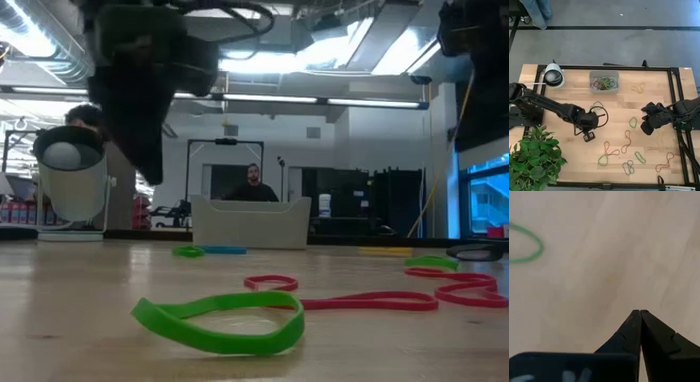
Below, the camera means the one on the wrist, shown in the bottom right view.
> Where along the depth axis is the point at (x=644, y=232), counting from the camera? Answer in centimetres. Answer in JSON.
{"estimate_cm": 16.9}
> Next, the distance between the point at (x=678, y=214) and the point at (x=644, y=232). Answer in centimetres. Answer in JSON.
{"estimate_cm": 4.0}
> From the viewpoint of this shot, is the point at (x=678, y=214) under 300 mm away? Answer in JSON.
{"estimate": true}
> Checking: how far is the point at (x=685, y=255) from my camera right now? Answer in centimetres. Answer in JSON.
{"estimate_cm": 17.2}
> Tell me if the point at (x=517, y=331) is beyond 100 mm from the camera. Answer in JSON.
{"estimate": true}
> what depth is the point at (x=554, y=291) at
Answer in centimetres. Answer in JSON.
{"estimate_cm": 16.8}
